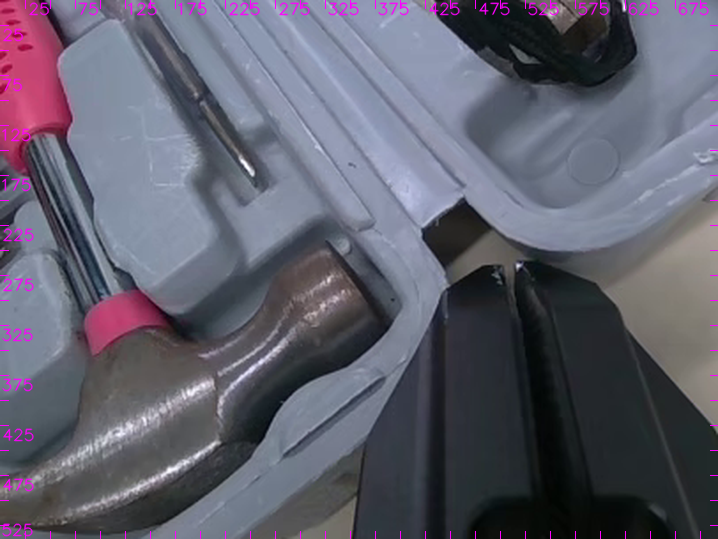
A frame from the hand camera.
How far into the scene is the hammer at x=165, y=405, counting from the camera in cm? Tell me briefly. 10.3 centimetres.
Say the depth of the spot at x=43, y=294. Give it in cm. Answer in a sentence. Its depth is about 12.1 centimetres.
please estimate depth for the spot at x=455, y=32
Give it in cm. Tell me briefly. Roughly 10.6 centimetres from the viewpoint.
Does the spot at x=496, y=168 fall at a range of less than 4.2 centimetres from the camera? nope
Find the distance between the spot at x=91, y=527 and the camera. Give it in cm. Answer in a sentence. The spot at x=91, y=527 sits about 10.3 centimetres away.
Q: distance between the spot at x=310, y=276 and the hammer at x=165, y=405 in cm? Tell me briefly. About 2.7 centimetres, straight-line.
